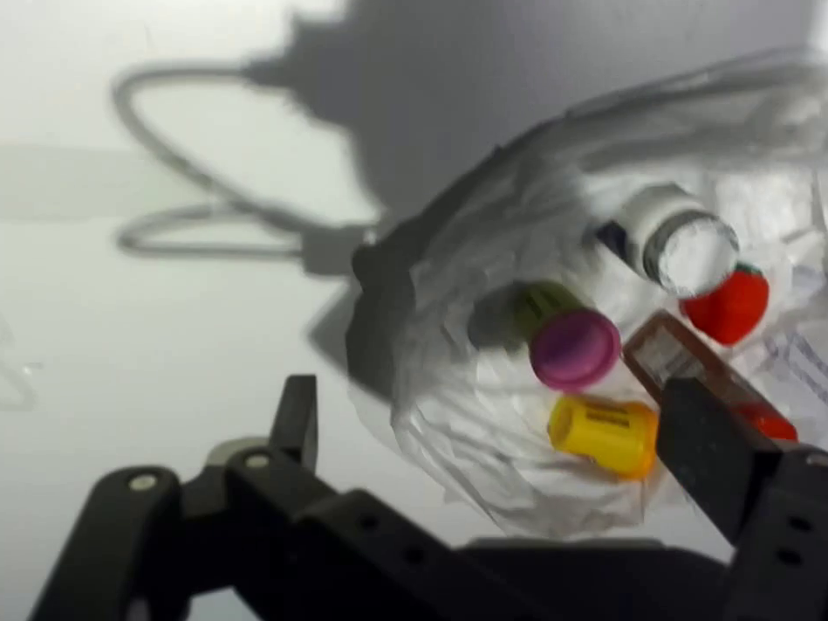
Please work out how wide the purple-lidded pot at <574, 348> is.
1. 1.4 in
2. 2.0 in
2
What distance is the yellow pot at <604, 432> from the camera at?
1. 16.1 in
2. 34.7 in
1
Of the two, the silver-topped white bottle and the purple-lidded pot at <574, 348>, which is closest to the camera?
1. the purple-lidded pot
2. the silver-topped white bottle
2
